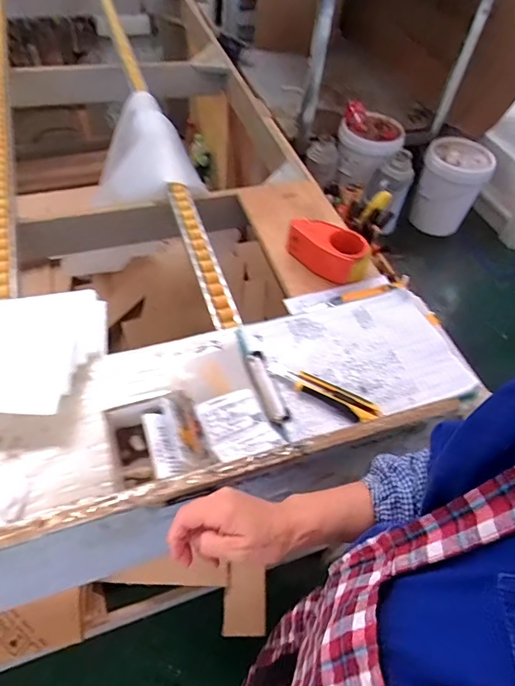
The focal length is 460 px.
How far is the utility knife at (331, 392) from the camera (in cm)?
64.3
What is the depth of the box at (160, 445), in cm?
55.6
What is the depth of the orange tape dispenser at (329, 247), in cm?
88.7
